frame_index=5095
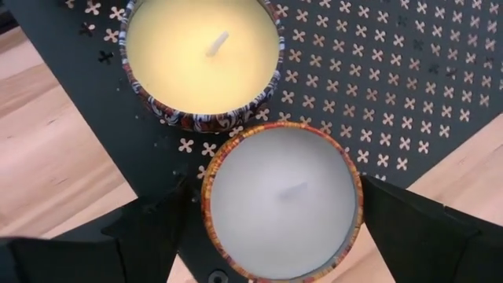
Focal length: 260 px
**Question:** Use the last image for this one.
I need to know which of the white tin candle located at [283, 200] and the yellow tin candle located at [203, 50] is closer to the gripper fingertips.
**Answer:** the white tin candle

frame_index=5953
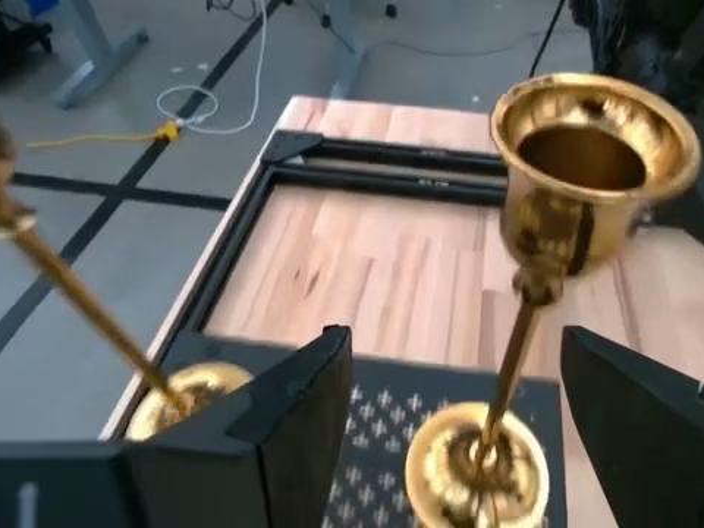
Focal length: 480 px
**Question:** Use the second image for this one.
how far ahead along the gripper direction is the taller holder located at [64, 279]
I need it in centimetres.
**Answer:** 3 cm

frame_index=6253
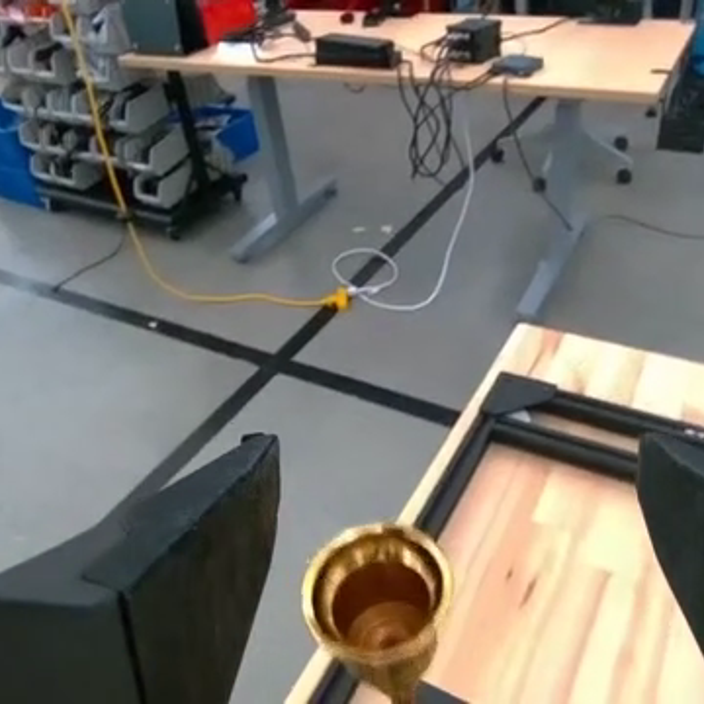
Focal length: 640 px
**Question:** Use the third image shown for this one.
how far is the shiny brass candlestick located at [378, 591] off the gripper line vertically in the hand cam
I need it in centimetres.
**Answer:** down by 4 cm

